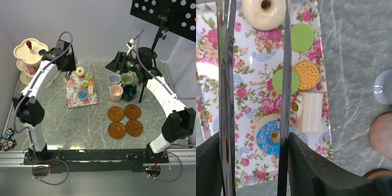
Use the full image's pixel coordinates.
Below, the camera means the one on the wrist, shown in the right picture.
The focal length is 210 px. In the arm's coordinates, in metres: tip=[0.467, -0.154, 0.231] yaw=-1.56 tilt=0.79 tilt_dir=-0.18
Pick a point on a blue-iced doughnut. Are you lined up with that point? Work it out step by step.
Blue-iced doughnut: at (267, 136)
Spot straight below the gripper: (239, 107)
Error right in the image: about 0.043 m
Error up in the image: about -0.043 m
Image right, in the arm's axes = (cos(yaw), sin(yaw)) = (cos(-1.56), sin(-1.56)) = (0.011, -1.000)
Image up, in the arm's axes = (-sin(yaw), cos(yaw)) = (1.000, 0.011)
Move = error right * image right + error up * image up = 0.043 * (0.011, -1.000) + (-0.043) * (1.000, 0.011) = (-0.043, -0.043) m
New position = tip + move = (0.467, -0.154) + (-0.043, -0.043) = (0.424, -0.197) m
Distance to move = sqrt((-0.043)^2 + (-0.043)^2) = 0.061 m
Lined up (within 0.02 m)? 0.061 >= 0.02, so no
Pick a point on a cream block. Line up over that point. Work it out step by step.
Cream block: at (310, 112)
Spot straight below the gripper: (239, 107)
Error right in the image: about 0.112 m
Error up in the image: about -0.005 m
Image right, in the arm's axes = (cos(yaw), sin(yaw)) = (cos(-1.56), sin(-1.56)) = (0.011, -1.000)
Image up, in the arm's axes = (-sin(yaw), cos(yaw)) = (1.000, 0.011)
Move = error right * image right + error up * image up = 0.112 * (0.011, -1.000) + (-0.005) * (1.000, 0.011) = (-0.004, -0.112) m
New position = tip + move = (0.467, -0.154) + (-0.004, -0.112) = (0.463, -0.266) m
Distance to move = sqrt((-0.004)^2 + (-0.112)^2) = 0.112 m
Already lined up (within 0.02 m)? 0.112 >= 0.02, so no
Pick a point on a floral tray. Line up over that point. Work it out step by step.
Floral tray: at (199, 59)
Spot straight below the gripper: (239, 107)
Error right in the image: about -0.062 m
Error up in the image: about 0.076 m
Image right, in the arm's axes = (cos(yaw), sin(yaw)) = (cos(-1.56), sin(-1.56)) = (0.011, -1.000)
Image up, in the arm's axes = (-sin(yaw), cos(yaw)) = (1.000, 0.011)
Move = error right * image right + error up * image up = -0.062 * (0.011, -1.000) + 0.076 * (1.000, 0.011) = (0.075, 0.063) m
New position = tip + move = (0.467, -0.154) + (0.075, 0.063) = (0.542, -0.091) m
Distance to move = sqrt(0.075^2 + 0.063^2) = 0.098 m
Already lined up (within 0.02 m)? 0.098 >= 0.02, so no
